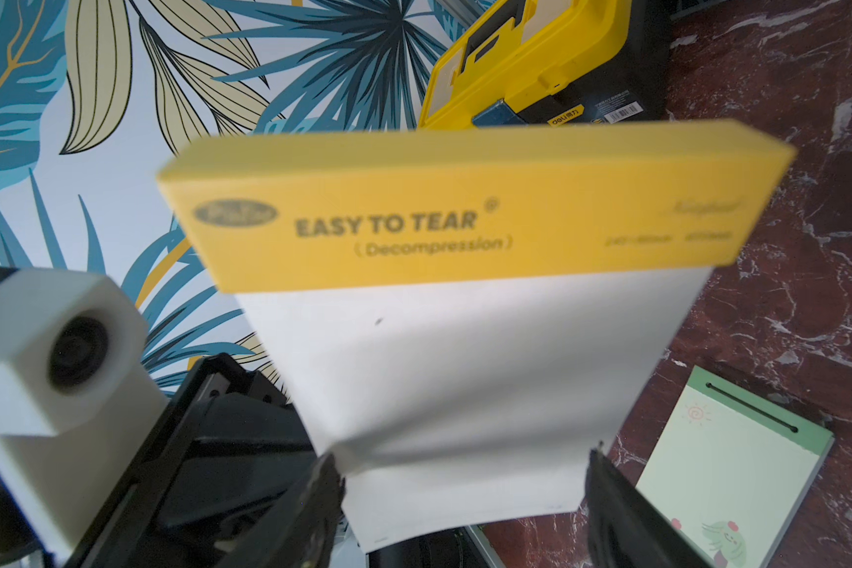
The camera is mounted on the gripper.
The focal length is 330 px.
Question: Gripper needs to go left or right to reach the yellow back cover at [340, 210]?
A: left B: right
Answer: A: left

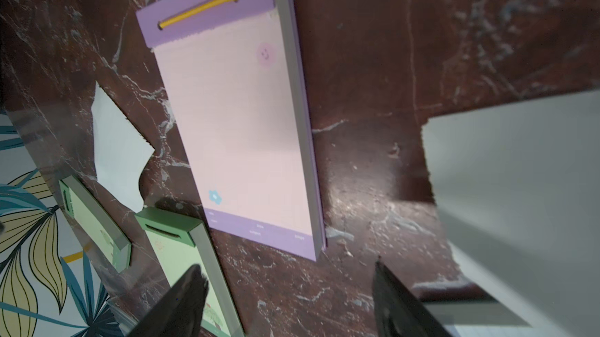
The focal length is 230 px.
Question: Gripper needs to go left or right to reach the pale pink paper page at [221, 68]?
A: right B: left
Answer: B: left

